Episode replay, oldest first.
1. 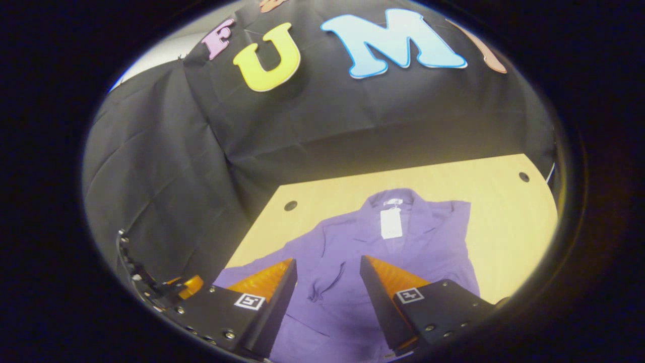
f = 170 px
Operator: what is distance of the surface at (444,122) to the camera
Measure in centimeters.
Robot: 34.7 cm
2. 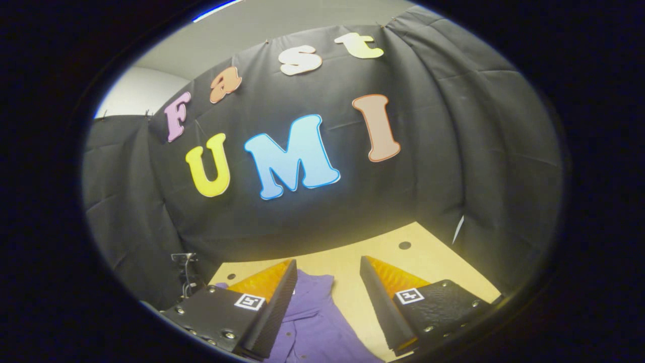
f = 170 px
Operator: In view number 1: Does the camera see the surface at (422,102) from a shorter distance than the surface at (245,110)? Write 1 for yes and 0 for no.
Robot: 1
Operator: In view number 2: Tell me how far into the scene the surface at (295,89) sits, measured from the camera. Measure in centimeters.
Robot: 59.1 cm
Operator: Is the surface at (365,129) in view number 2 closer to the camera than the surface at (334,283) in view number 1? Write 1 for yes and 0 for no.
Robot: 0
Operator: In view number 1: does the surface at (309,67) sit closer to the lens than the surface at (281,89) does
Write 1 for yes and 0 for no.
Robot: 1
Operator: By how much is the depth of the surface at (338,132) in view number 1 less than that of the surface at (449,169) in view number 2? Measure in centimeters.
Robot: 9.5 cm
